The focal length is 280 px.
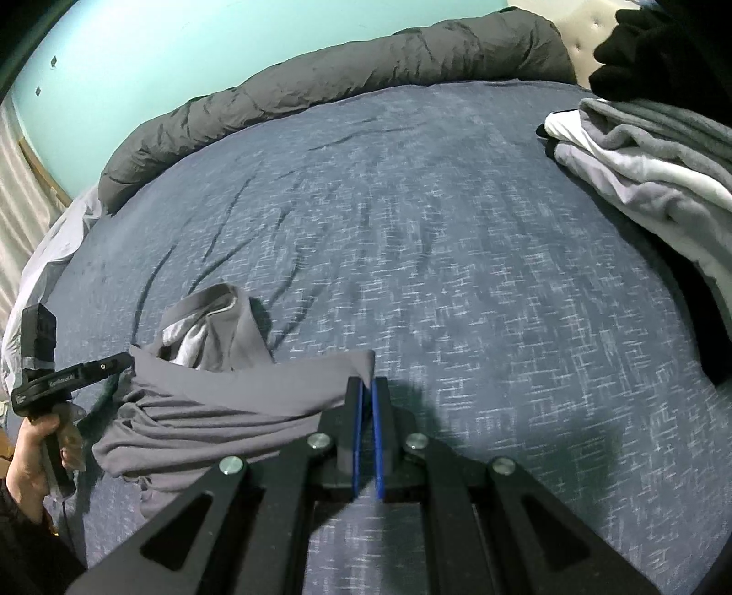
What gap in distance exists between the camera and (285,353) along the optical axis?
218 millimetres

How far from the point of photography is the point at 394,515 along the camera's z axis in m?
0.13

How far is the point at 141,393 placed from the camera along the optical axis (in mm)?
209

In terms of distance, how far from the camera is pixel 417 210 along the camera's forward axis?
0.881 ft

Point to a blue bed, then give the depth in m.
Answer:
(457,239), 0.234 m

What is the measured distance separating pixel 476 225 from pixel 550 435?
18.8 centimetres

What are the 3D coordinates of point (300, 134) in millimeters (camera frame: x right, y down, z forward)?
(-144, -397, 512)

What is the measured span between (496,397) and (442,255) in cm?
12.7

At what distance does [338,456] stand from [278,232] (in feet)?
0.93

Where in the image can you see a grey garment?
(219,407)

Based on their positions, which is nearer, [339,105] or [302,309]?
[302,309]

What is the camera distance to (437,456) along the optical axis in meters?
0.07

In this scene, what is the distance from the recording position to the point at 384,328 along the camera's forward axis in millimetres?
204

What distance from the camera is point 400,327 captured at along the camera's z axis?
0.20 metres

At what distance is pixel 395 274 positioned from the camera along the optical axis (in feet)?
0.75

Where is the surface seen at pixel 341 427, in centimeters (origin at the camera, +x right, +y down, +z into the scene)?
(-0.8, 3.8, 9.0)

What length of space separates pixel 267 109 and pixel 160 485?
89.3 centimetres

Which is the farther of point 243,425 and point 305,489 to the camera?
point 243,425

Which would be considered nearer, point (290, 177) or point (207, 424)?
point (207, 424)
